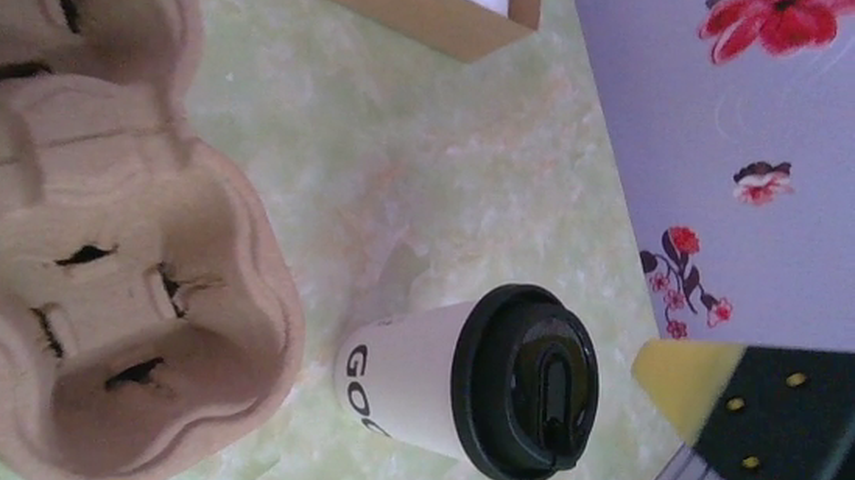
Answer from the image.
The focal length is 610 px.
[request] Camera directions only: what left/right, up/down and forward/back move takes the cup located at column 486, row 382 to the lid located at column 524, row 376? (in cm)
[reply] right by 1.6, up by 0.2, forward by 0.3
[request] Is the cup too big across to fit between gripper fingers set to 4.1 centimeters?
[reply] Yes
